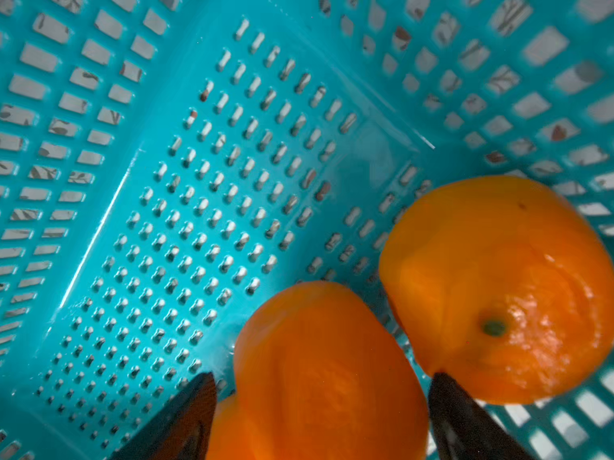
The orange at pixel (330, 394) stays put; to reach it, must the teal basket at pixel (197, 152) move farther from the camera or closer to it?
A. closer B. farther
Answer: A
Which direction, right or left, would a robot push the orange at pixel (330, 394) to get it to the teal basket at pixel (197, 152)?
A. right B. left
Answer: B
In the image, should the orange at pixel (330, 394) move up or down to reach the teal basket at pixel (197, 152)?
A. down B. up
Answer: B
